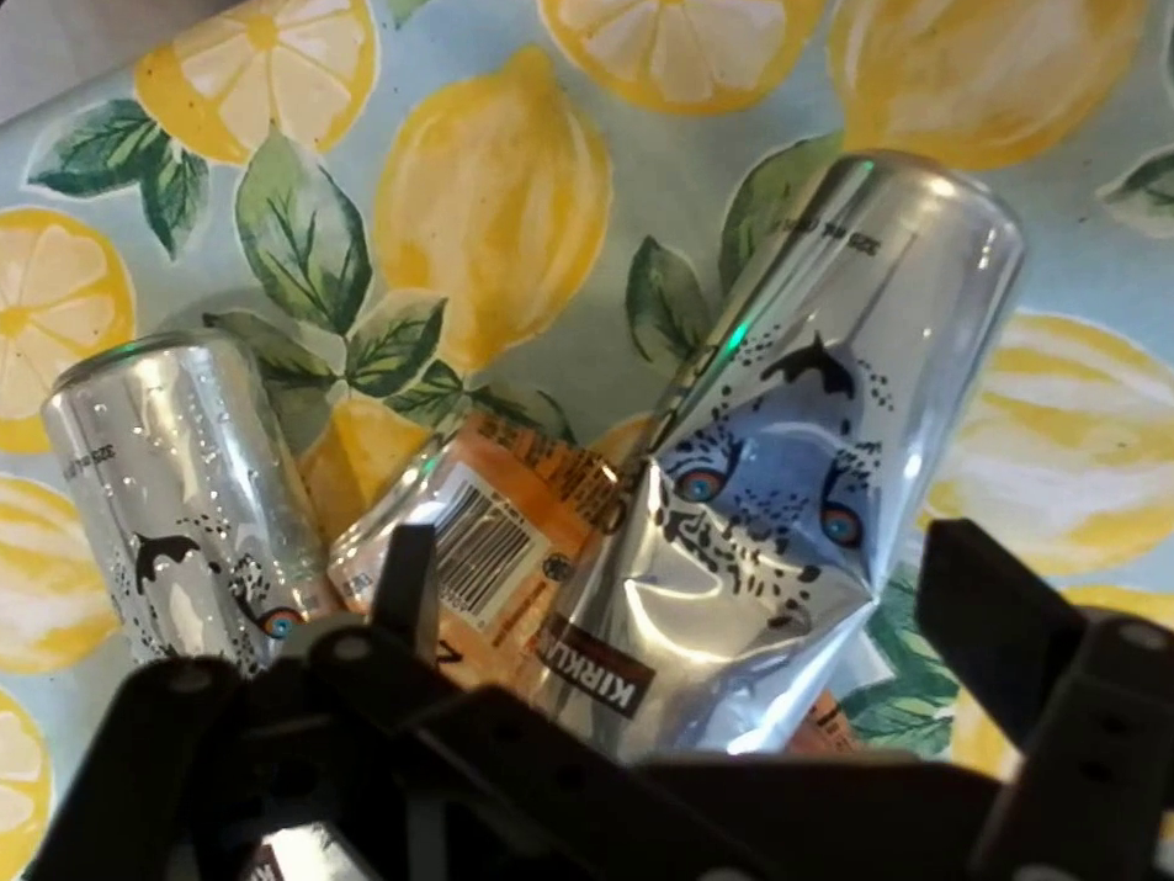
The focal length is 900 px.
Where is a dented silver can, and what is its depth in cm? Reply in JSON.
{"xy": [781, 449], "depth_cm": 18.6}
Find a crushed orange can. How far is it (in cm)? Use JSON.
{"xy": [497, 550], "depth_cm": 22.4}
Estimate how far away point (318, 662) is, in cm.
11.2
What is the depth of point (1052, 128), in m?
0.234
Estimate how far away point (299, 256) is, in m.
0.271
